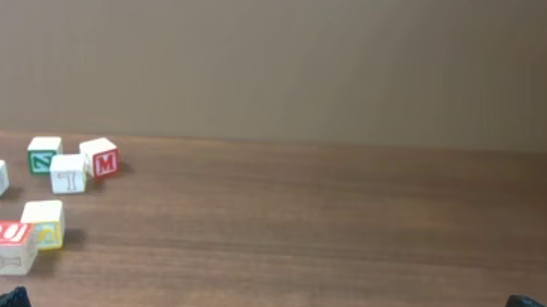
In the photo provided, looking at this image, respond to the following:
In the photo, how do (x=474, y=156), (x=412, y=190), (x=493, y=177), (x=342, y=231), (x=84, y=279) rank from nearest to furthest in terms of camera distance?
(x=84, y=279) → (x=342, y=231) → (x=412, y=190) → (x=493, y=177) → (x=474, y=156)

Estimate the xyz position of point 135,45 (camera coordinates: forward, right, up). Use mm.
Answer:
(585, -168, 131)

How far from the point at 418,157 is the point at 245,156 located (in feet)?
0.755

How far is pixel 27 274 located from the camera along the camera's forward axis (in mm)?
380

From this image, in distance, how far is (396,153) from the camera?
64.7 centimetres

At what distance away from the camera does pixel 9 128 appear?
61.7cm

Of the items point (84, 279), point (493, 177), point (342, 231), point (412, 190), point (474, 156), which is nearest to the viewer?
point (84, 279)

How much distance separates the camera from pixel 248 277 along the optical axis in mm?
401

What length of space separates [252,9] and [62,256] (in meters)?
0.345

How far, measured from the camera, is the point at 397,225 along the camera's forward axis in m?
0.492

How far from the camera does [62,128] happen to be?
623 mm

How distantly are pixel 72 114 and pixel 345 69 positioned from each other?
13.90 inches

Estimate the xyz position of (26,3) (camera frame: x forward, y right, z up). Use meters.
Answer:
(0.554, -0.288, 0.175)

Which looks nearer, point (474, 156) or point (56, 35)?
point (56, 35)

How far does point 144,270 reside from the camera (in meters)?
0.397

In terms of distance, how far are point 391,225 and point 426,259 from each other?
57mm

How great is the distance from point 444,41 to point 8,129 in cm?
56.6

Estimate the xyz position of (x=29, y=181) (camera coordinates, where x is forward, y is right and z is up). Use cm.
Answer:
(50.5, -25.7, -3.0)

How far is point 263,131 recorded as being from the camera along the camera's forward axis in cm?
64.5

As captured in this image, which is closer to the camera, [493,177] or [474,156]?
[493,177]

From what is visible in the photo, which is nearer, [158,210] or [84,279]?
[84,279]

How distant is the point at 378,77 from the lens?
0.624 metres

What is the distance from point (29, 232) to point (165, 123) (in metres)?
0.277
